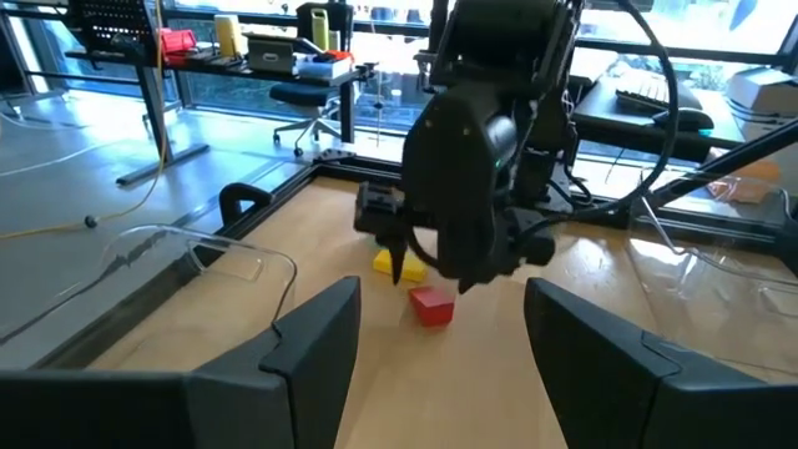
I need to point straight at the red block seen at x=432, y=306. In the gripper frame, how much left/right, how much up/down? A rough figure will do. Move the gripper 2 centimeters right and 16 centimeters down.
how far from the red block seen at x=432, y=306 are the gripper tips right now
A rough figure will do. I'd put it at 31 centimeters.
